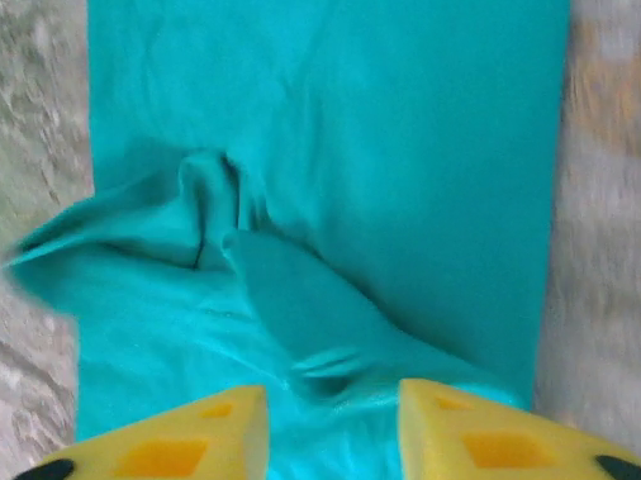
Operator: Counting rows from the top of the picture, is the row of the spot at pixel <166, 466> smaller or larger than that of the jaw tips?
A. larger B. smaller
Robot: A.
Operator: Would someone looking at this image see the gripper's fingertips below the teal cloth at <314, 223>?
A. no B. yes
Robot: B.
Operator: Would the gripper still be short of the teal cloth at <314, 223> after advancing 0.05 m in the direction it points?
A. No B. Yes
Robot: B.
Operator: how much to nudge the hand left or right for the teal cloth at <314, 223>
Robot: left: 0.006 m
